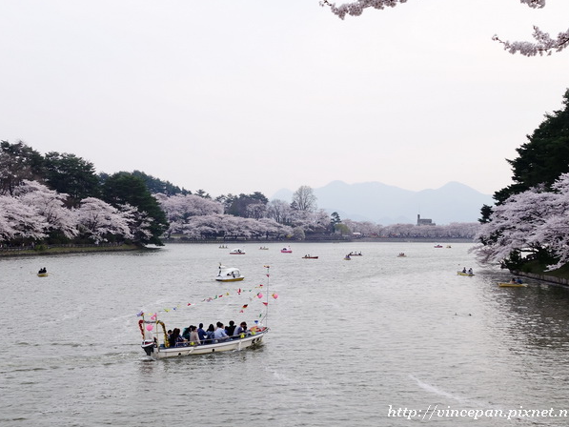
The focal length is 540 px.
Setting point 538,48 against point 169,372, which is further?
point 169,372

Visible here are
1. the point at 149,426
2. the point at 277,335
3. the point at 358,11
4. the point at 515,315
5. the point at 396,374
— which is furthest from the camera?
the point at 515,315

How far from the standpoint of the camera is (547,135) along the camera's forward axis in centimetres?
7266

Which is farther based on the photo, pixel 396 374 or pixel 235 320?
pixel 235 320

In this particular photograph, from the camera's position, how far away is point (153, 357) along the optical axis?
30.5 meters

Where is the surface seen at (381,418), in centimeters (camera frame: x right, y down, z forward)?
(393, 830, 2207)

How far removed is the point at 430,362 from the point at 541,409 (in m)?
7.91

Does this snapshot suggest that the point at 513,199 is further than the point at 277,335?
Yes

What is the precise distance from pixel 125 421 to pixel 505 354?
21587mm

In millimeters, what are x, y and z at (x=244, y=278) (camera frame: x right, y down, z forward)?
(-5676, 9254, 77104)

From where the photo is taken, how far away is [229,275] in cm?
7453

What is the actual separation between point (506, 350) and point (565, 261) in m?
28.2

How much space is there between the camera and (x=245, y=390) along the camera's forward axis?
25.6 meters

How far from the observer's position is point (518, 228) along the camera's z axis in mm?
67731

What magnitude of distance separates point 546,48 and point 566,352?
23832 mm

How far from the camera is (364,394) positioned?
24.8m

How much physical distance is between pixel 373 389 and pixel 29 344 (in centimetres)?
2200

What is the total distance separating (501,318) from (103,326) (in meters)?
30.8

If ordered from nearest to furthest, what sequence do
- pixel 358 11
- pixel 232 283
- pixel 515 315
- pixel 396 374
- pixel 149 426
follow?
1. pixel 358 11
2. pixel 149 426
3. pixel 396 374
4. pixel 515 315
5. pixel 232 283

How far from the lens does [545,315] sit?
44.2 meters

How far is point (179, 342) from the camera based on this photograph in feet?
102

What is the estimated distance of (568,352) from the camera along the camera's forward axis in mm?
31661

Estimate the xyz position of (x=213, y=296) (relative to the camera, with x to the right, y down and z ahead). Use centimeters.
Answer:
(-762, 889, 5800)
